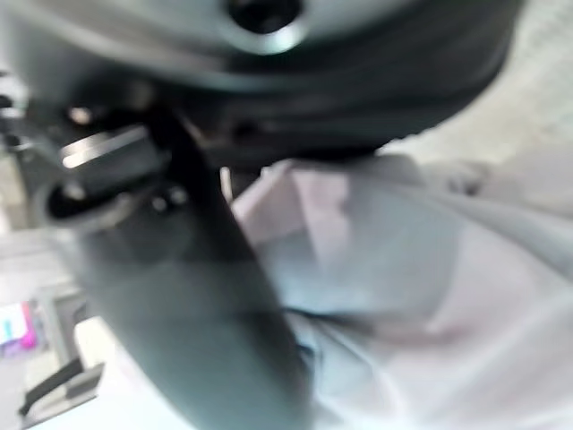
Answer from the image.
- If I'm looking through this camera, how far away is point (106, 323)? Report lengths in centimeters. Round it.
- Close to 6 cm.
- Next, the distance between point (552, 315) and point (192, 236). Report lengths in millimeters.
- My estimate is 118 mm.
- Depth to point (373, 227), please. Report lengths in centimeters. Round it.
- The depth is 9 cm.
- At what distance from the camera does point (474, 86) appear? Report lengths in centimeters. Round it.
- Depth: 7 cm.
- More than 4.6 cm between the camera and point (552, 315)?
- yes
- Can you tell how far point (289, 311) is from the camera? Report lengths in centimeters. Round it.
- Roughly 8 cm from the viewpoint.
